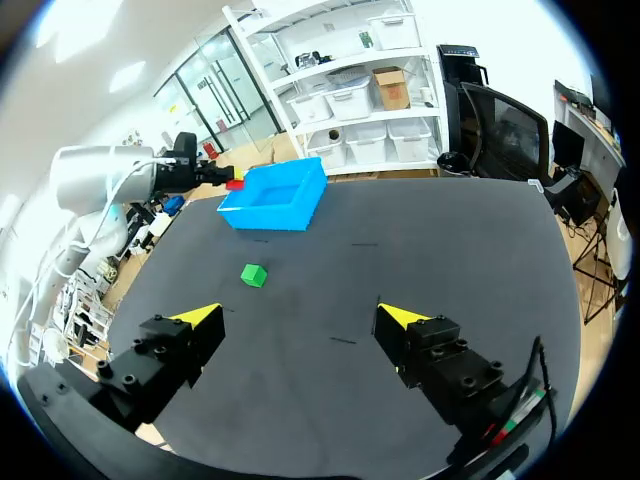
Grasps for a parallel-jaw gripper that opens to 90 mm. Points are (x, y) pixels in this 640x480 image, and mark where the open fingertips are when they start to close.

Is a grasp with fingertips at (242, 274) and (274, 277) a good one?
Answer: Yes

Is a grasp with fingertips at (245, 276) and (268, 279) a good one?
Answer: Yes

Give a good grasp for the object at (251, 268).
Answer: [[255, 297], [259, 260]]

